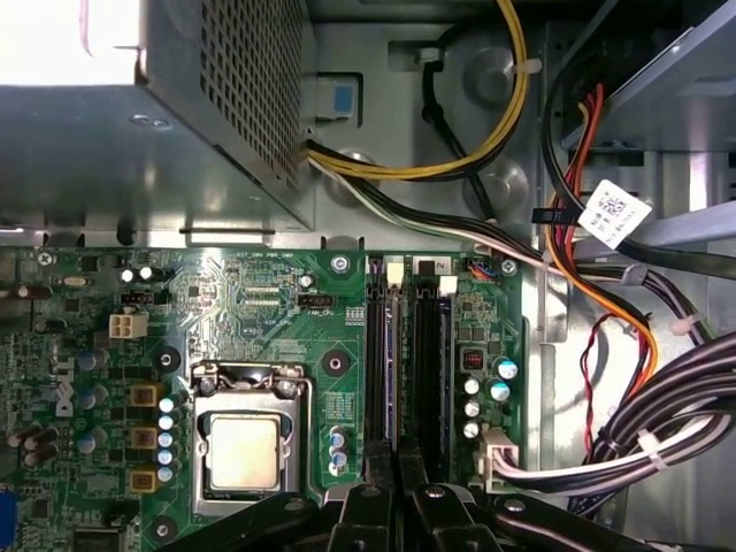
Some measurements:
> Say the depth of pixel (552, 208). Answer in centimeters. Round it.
17 cm
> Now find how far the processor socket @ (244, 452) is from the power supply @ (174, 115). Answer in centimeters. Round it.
16 cm
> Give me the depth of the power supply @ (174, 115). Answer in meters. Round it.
0.07 m
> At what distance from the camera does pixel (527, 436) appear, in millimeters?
199 mm
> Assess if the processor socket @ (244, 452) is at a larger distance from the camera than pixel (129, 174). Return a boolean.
True
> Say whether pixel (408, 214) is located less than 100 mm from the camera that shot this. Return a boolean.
False
